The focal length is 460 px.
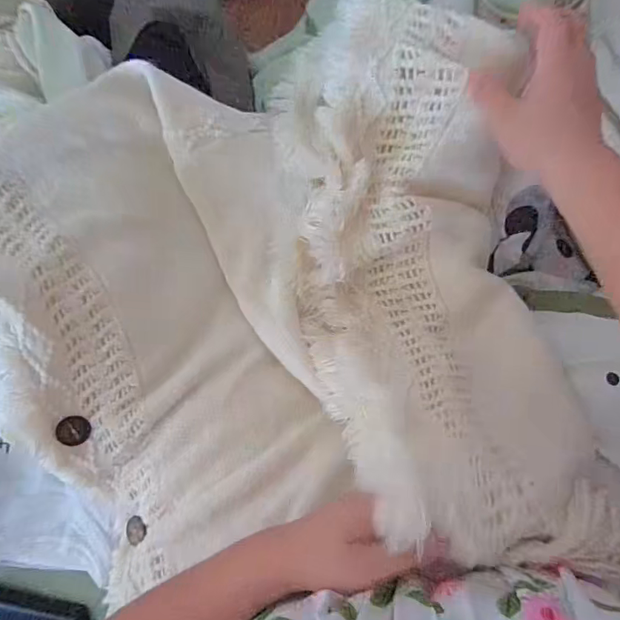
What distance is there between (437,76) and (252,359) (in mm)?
291

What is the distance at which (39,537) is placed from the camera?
0.58 m

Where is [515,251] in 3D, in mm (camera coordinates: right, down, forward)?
(221, -57, 525)

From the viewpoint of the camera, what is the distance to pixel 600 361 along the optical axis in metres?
0.42

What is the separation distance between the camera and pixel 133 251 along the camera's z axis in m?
0.45

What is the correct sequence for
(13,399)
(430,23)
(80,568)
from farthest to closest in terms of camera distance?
1. (80,568)
2. (430,23)
3. (13,399)

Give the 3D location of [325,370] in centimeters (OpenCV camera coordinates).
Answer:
(1.3, 5.9, 41.9)

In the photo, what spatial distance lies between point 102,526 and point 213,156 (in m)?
0.48

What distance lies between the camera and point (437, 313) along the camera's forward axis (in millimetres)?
461

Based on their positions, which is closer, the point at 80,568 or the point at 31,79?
the point at 31,79

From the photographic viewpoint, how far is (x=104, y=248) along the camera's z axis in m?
0.43

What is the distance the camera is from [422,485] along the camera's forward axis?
0.904 ft

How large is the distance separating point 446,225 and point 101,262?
32.8 centimetres

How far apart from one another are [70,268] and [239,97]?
25.7 centimetres

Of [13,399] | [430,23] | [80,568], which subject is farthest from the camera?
[80,568]

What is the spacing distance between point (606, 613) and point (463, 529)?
3.08 inches

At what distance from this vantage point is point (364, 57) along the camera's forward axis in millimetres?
423

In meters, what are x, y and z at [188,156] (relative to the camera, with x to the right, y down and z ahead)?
(-0.114, -0.136, 0.449)

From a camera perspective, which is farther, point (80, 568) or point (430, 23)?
point (80, 568)

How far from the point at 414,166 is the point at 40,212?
0.34 m

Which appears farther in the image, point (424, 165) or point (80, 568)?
point (80, 568)

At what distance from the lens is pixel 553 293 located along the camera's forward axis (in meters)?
0.52

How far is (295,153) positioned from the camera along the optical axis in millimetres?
468
